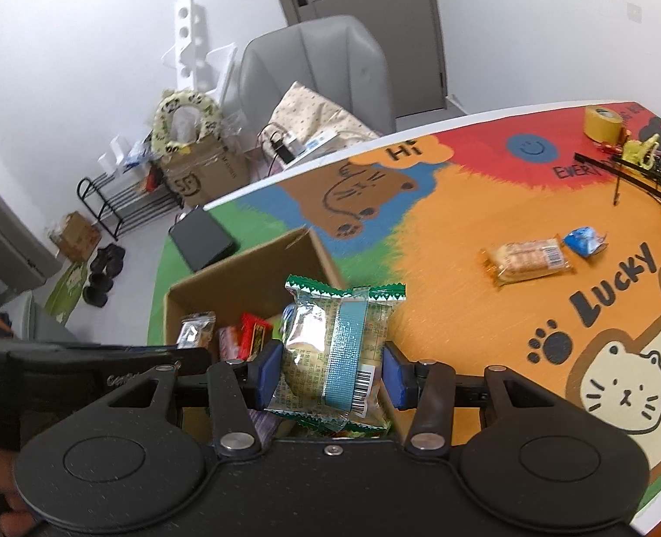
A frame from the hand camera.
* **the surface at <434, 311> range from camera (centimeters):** 32
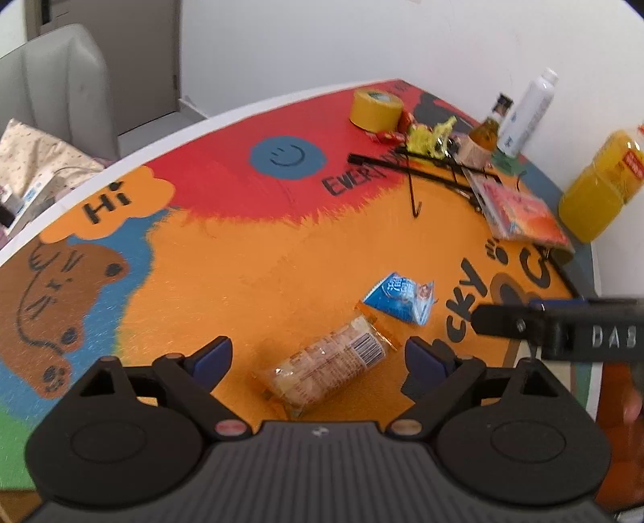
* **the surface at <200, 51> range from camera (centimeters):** 118
